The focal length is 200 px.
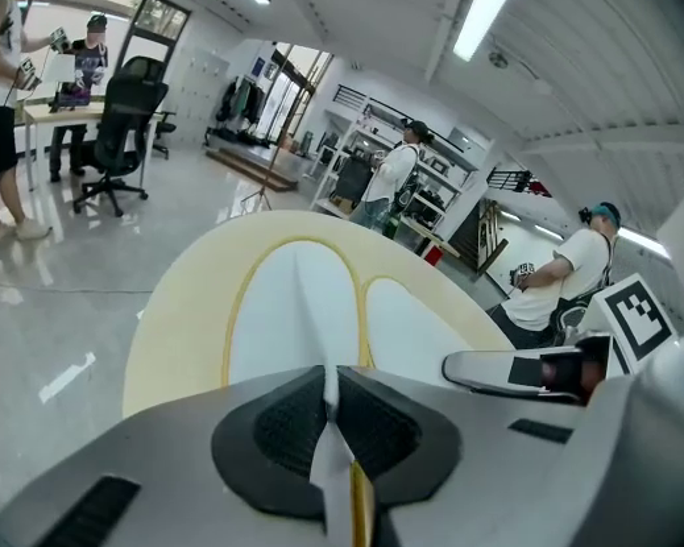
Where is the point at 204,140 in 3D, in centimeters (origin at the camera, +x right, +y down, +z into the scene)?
(-295.1, -289.5, 324.2)

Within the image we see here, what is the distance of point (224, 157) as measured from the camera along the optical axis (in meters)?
3.054

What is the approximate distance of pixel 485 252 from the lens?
16.910ft

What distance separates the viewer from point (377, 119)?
109.82 inches

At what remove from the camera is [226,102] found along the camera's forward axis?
10.228ft

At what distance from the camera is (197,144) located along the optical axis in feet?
10.000

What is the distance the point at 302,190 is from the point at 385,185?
2432mm

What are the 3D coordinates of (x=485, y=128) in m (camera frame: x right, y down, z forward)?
(2.414, -2.378, 2.433)

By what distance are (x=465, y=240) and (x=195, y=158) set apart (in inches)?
272.99

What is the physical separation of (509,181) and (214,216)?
850.1cm

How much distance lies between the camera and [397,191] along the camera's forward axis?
1.786 m

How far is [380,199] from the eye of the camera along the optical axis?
1778mm

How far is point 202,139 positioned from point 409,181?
4.278 m

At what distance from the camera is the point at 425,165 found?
8.259 ft

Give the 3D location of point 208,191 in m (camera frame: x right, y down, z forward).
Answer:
(-1.597, -0.985, 1.994)

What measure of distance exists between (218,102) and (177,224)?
3.741m

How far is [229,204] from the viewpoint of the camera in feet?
6.545
